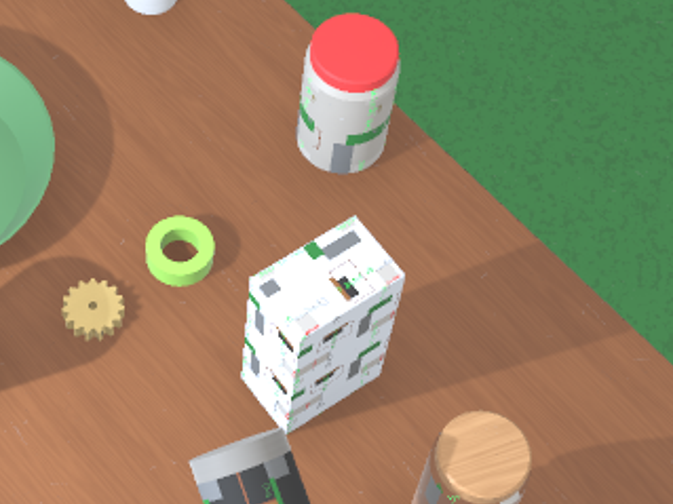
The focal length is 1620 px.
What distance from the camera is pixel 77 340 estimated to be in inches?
50.48

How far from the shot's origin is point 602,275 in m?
2.324

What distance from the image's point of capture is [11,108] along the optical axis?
1.367m

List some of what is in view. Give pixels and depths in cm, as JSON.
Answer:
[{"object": "gear", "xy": [93, 308], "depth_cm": 129.7}, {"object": "box", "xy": [319, 323], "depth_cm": 112.4}]

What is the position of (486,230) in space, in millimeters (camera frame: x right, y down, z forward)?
(126, -18, 1369)

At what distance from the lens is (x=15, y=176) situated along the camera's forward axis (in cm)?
135.0

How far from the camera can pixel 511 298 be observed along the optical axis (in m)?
1.338

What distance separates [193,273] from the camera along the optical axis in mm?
1302

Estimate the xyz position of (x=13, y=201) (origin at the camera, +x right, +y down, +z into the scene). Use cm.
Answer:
(-26.8, -4.2, 133.7)

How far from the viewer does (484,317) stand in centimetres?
132.6

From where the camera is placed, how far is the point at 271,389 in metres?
1.228
